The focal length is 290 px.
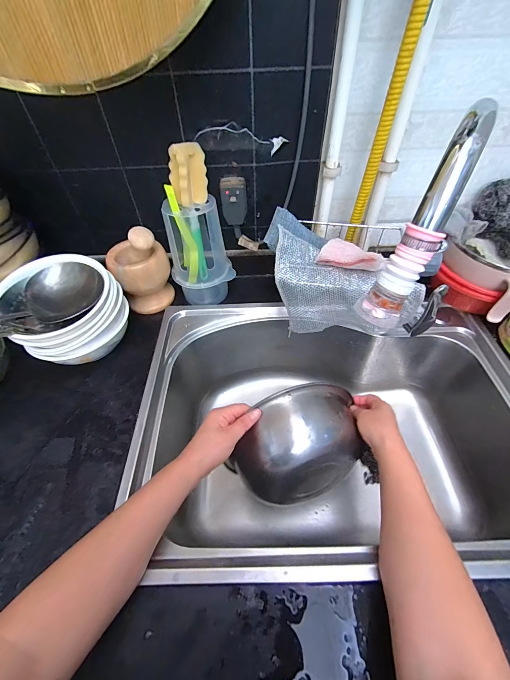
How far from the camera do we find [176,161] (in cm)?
41.6

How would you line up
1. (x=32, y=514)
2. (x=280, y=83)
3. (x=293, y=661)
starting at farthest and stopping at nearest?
(x=280, y=83) > (x=32, y=514) > (x=293, y=661)

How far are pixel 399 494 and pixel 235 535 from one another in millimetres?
293

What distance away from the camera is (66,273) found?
0.46 m

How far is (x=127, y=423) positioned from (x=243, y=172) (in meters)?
0.44

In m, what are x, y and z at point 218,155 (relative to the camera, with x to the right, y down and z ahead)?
(-0.057, -0.291, 0.461)

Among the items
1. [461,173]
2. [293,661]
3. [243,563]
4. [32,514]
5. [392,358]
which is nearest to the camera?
[461,173]

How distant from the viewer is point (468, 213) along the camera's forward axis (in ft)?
1.70

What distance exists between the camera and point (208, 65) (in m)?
0.39

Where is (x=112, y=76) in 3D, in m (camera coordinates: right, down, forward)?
(-0.150, -0.278, 0.307)

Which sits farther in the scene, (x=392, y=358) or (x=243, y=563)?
(x=392, y=358)

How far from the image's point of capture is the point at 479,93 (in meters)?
0.42

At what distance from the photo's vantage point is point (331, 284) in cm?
38.6

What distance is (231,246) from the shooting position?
56.2cm

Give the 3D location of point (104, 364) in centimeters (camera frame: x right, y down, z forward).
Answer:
(-25.8, 4.2, 50.0)

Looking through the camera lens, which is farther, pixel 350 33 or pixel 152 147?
pixel 152 147

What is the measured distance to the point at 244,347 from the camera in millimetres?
597

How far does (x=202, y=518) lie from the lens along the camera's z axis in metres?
0.47

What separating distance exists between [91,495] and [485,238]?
739 millimetres

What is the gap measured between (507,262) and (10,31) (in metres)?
0.73

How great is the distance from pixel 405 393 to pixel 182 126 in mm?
633

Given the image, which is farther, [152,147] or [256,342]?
[256,342]

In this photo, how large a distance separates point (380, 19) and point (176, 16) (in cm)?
25.4
